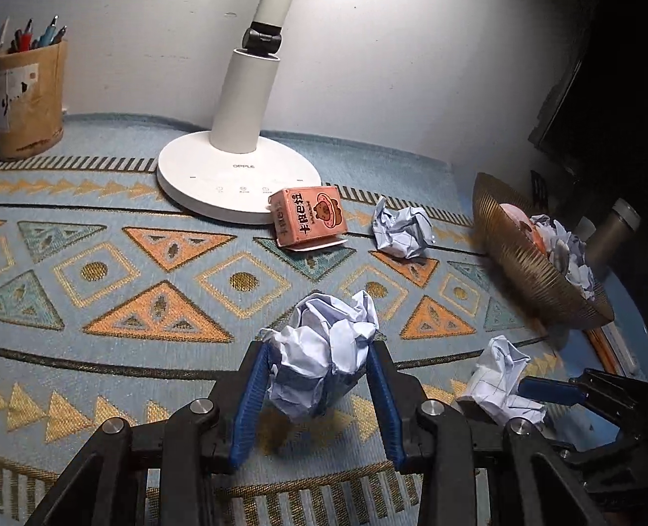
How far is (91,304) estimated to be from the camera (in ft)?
0.446

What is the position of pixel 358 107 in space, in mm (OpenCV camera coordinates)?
(46, -200, 352)

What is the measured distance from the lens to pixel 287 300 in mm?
194

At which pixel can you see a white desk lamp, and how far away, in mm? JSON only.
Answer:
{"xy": [239, 178], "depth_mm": 247}

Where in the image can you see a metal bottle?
(616,227)

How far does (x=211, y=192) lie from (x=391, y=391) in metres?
0.195

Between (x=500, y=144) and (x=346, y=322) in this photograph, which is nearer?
(x=346, y=322)

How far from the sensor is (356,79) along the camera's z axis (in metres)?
0.324

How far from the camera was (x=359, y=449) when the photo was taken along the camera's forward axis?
13.6 cm

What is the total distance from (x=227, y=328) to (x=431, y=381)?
13.5 centimetres

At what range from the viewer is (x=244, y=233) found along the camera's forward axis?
0.225m

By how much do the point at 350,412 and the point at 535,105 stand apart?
550 millimetres

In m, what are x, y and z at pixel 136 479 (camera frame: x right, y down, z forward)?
(-0.050, 0.057, 0.054)

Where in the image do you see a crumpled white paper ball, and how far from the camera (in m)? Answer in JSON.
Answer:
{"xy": [323, 351], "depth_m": 0.102}

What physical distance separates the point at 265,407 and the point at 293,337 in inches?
2.28

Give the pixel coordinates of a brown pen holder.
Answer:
[26,99]

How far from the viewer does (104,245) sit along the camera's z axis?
0.167 meters

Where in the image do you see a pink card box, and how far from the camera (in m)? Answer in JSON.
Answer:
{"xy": [309, 217], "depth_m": 0.223}

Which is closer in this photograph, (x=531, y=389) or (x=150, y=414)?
(x=150, y=414)

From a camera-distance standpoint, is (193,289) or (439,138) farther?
(439,138)

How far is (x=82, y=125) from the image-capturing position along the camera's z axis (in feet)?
0.830

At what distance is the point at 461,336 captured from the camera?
22.7 cm
